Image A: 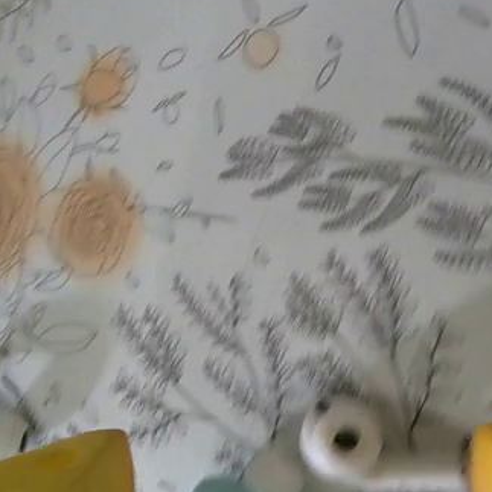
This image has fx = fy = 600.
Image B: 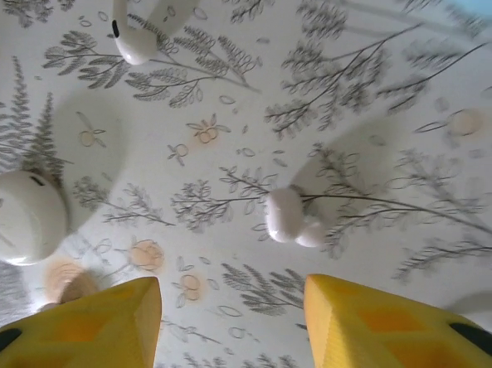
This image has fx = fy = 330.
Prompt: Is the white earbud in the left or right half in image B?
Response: Left

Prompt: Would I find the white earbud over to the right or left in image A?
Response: Right

